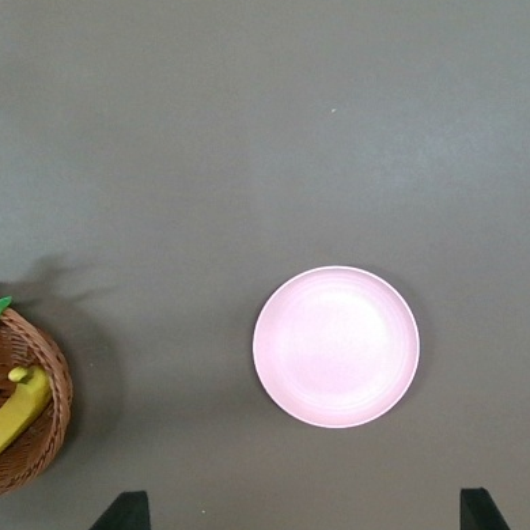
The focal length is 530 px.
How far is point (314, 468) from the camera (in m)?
0.674
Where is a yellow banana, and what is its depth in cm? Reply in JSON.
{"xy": [30, 397], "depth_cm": 60.1}
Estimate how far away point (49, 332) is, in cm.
64.5
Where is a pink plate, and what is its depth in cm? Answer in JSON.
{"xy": [334, 340], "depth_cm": 63.7}
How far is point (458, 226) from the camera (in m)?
0.623
